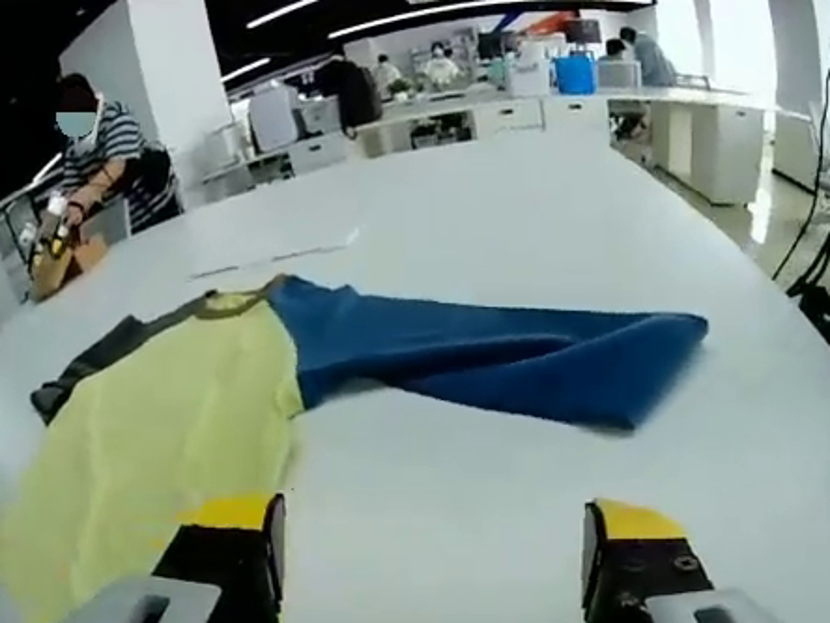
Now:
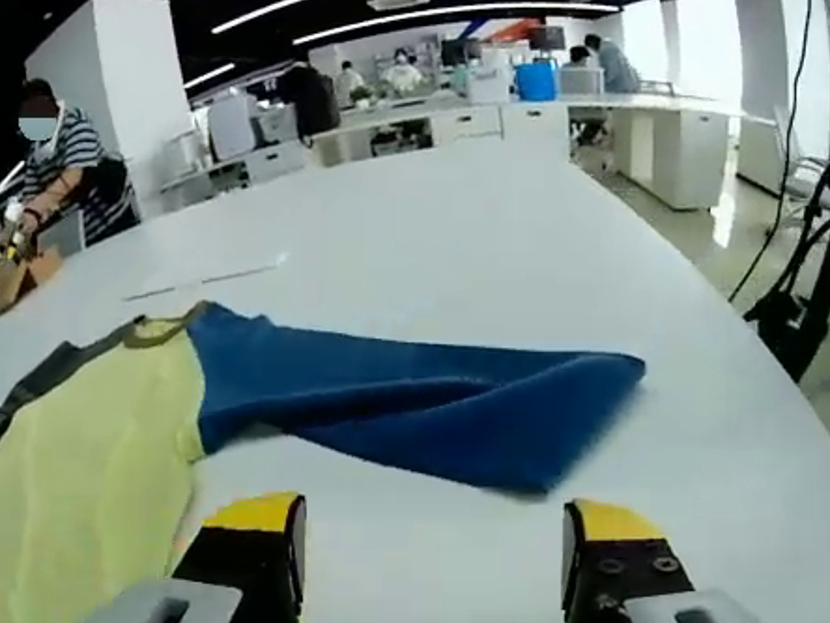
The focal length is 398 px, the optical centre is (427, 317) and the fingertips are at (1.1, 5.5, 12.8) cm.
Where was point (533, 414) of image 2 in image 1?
[616, 363]
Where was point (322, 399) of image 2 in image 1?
[419, 355]
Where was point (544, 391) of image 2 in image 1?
[623, 346]
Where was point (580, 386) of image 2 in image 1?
[653, 341]
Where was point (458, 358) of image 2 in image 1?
[542, 318]
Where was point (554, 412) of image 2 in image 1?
[634, 362]
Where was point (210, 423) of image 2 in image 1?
[310, 379]
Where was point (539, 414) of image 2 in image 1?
[621, 363]
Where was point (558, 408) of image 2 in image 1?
[637, 359]
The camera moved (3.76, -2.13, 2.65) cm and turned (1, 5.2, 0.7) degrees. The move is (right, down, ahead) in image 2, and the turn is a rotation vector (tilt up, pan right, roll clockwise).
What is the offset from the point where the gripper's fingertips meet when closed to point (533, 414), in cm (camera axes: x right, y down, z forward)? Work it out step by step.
In image 1: (616, 363)
Lens distortion: noticeable, but triangulation still works here
Corrected for the turn = (616, 363) rotated by (-1, -5.2, -0.7) degrees = (574, 366)
Shift in y = 366 − 414 = -48 px
Pixels from centre = 366 − 317 = 49 px
Depth = (focal length × move down − pixels from centre × move ahead) ÷ shift = (398 × (-2.13) − 49 × 2.65) ÷ (-48) = (-847.74 − 129.85) ÷ (-48) = -977.59 ÷ (-48) = 20.4 cm
Right of the camera ≈ 5.7 cm
Down from the camera ≈ 5.2 cm
From the fingertips = (right, down, depth) − fingertips = (5.7, 5.2, 20.4) − (1.1, 5.5, 12.8) = (4.6, -0.3, 7.6) cm
Between the fingers? no
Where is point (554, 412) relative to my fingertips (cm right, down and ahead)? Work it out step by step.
In image 1: (634, 362)
Lens distortion: noticeable, but triangulation still works here
Corrected for the turn = (634, 362) rotated by (-1, -5.2, -0.7) degrees = (591, 365)
Shift in y = 365 − 412 = -47 px
Pixels from centre = 365 − 317 = 48 px
Depth = (focal length × move down − pixels from centre × move ahead) ÷ shift = (398 × (-2.13) − 48 × 2.65) ÷ (-47) = (-847.74 − 127.2) ÷ (-47) = -974.94 ÷ (-47) = 20.7 cm
Right of the camera ≈ 7.0 cm
Down from the camera ≈ 5.2 cm
From the fingertips = (right, down, depth) − fingertips = (7.0, 5.2, 20.7) − (1.1, 5.5, 12.8) = (5.9, -0.3, 7.9) cm
Between the fingers? no
